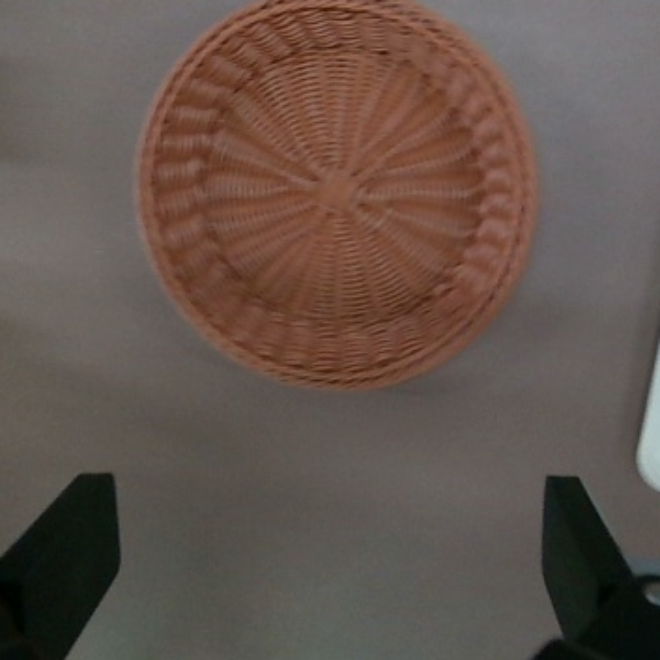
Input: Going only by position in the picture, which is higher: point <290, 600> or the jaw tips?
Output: the jaw tips
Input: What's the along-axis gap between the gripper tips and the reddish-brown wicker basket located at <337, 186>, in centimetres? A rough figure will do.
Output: 42
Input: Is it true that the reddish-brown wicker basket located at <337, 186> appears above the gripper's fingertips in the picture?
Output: yes
